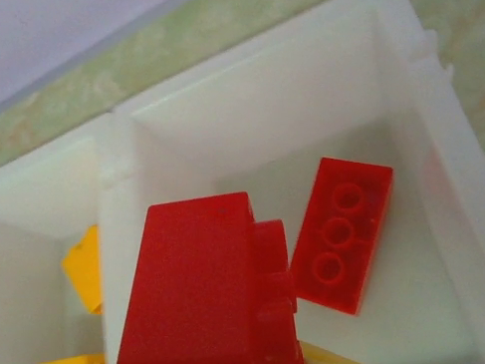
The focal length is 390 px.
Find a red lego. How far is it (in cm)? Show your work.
Position in the image: (340, 230)
Edge pixels: (320, 303), (358, 164)
Size in the image = √((358 - 320)² + (303 - 164)²) = 144 px
True size ≈ 6.2 cm
Depth = focal length · true size / size in the image = 390 · 6.2 / 144 = 16.8 cm
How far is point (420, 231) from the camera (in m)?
0.173
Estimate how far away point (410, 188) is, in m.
0.180
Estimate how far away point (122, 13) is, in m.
0.325
